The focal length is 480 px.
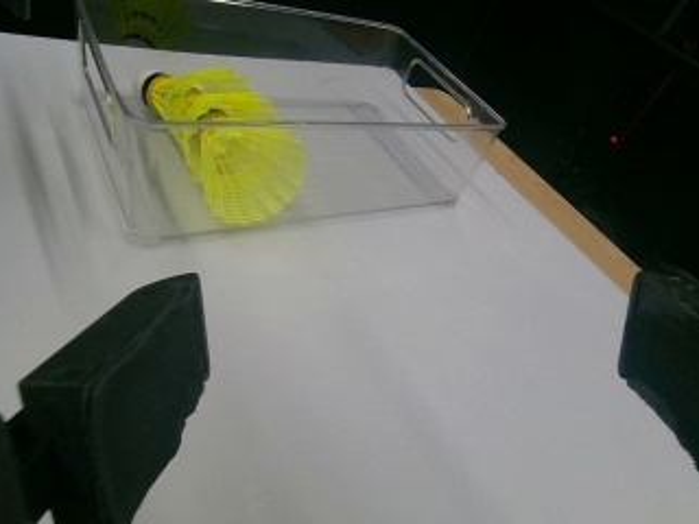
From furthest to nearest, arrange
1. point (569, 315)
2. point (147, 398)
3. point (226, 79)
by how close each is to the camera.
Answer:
point (569, 315), point (226, 79), point (147, 398)

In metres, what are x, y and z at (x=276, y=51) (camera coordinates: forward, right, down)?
(0.391, -0.059, -0.173)

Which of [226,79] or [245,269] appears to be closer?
[245,269]

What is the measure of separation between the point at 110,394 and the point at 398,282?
24.9 centimetres

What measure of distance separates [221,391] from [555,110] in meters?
1.500

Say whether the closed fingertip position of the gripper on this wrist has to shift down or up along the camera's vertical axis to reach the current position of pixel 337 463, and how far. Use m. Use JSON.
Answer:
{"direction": "down", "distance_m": 0.081}

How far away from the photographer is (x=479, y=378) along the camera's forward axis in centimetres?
26.8

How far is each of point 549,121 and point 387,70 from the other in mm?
1197

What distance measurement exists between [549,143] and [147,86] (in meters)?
1.438

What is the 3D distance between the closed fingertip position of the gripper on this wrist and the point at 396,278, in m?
0.195

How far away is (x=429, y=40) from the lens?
130.7 centimetres

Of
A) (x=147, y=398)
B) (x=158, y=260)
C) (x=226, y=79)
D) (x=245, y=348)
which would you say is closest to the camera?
(x=147, y=398)

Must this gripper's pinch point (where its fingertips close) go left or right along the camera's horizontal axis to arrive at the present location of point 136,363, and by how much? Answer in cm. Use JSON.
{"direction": "left", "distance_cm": 4.4}

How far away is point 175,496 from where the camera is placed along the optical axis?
182 mm

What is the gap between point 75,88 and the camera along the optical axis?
337mm

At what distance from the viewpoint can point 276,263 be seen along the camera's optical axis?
28.3 centimetres

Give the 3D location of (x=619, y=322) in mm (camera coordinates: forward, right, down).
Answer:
(349, 205, 46)

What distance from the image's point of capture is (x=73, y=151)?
0.294m

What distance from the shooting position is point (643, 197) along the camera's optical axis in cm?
162.1

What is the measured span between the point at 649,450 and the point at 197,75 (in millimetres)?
359

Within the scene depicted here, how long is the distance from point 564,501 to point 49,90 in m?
0.400

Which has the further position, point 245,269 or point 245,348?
point 245,269

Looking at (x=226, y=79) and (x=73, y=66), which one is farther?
(x=73, y=66)

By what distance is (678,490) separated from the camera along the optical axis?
0.837ft

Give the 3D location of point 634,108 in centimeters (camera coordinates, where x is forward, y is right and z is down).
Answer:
(169.7, 105.5, -57.0)

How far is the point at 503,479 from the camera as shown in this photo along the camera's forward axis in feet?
0.748

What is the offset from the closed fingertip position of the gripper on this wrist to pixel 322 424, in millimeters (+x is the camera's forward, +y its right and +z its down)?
(109, -27, 67)
